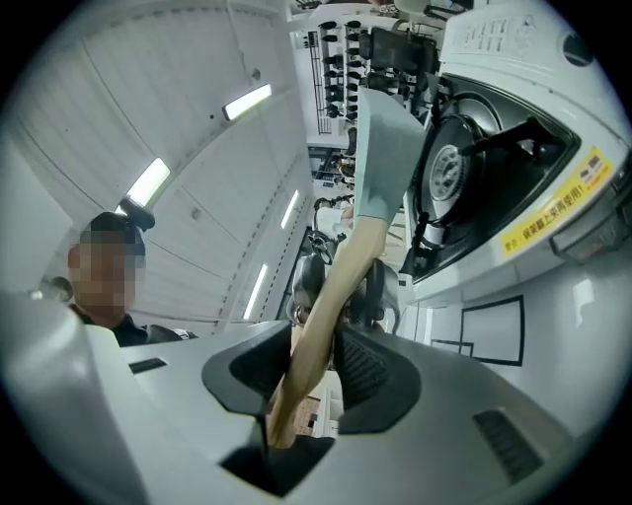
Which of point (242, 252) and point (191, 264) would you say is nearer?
point (191, 264)

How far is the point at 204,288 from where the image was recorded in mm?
1927

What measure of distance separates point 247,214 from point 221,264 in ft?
3.410

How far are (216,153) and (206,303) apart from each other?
226.0cm

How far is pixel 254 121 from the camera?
2.017 metres

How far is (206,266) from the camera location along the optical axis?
1.923 m

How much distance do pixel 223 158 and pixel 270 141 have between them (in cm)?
133.2

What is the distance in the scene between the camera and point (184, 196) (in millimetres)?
1357

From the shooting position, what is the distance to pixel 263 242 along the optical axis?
3150mm

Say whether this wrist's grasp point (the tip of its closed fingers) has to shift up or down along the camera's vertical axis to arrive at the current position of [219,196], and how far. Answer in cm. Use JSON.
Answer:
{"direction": "up", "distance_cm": 83.7}

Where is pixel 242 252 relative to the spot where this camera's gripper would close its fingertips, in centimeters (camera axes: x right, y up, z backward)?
(-144.7, 0.6, -260.6)

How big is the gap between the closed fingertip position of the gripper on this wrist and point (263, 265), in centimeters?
304.5

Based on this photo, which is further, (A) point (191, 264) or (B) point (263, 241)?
(B) point (263, 241)

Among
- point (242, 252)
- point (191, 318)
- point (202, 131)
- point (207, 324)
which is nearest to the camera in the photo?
point (202, 131)

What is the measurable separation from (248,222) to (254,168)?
40.99 inches

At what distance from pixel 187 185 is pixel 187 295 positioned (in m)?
1.446

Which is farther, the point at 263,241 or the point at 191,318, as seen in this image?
the point at 263,241

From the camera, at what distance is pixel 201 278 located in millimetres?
1860

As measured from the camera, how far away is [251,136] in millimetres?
2096

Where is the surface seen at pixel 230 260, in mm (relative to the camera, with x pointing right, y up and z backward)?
(-1539, -201, -2420)

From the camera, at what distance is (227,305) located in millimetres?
2407

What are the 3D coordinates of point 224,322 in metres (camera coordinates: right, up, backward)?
(-1.719, -1.353, -2.341)

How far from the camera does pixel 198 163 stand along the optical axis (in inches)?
49.26

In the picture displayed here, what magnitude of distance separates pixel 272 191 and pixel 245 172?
1.003 metres

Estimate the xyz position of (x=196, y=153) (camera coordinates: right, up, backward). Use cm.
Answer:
(-139.4, 111.2, -124.1)

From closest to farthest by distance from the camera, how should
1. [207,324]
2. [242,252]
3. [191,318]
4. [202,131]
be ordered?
[202,131]
[191,318]
[207,324]
[242,252]
